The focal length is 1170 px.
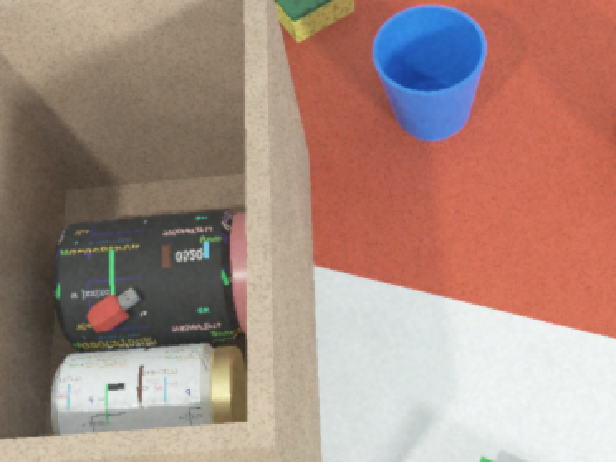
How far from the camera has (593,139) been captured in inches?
34.01

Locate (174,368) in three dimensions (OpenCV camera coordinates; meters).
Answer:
(-0.083, 0.085, 0.736)

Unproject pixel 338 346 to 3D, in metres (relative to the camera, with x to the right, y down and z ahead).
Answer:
(0.021, 0.079, 0.809)

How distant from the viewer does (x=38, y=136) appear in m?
0.830

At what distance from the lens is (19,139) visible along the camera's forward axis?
0.793 metres

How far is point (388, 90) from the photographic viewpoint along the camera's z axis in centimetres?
83.5

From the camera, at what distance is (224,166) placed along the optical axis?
0.873m

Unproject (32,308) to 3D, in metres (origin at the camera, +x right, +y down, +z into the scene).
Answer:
(-0.187, 0.052, 0.795)

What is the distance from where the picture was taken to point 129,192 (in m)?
0.887

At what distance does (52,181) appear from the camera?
33.89 inches

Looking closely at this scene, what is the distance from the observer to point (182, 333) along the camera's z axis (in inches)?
30.24

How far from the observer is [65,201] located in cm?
89.0
